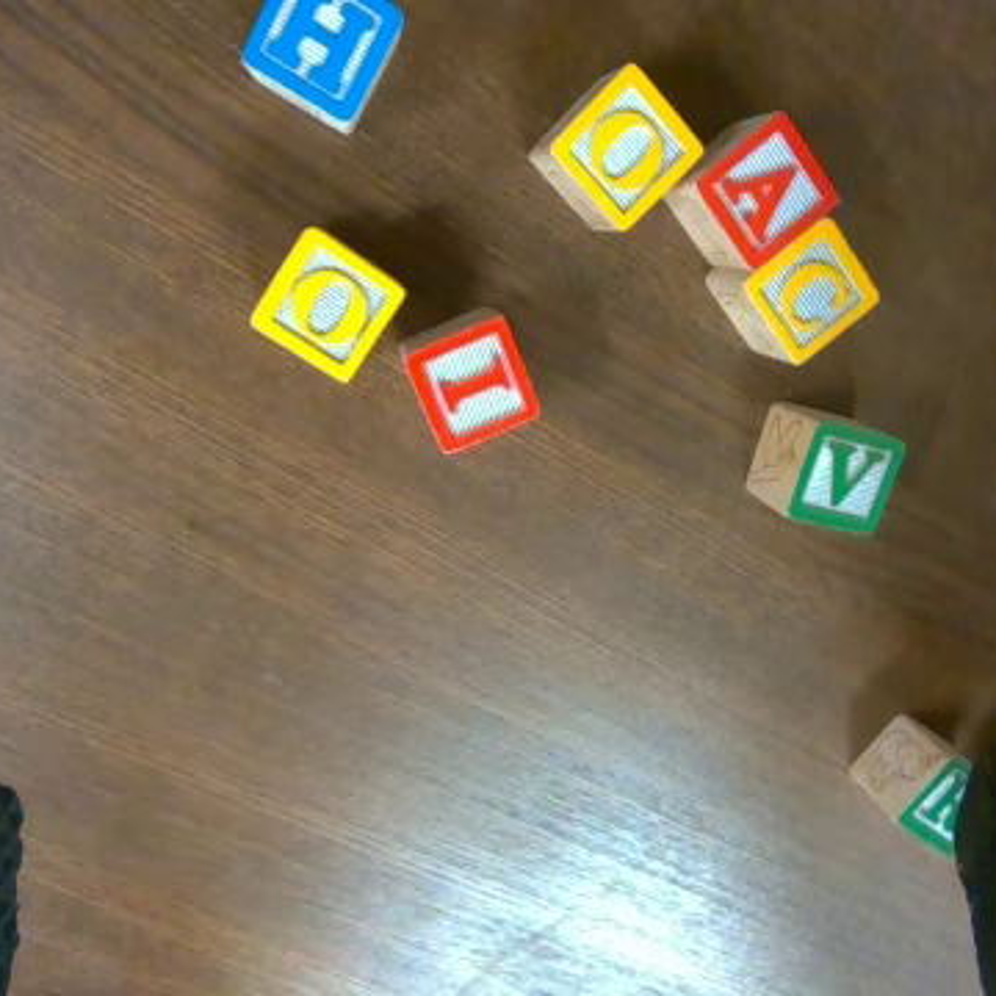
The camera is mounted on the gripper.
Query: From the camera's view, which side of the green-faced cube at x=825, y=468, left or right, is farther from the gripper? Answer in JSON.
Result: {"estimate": "right"}
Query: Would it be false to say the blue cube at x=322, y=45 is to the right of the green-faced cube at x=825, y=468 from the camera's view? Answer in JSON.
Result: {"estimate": "yes"}
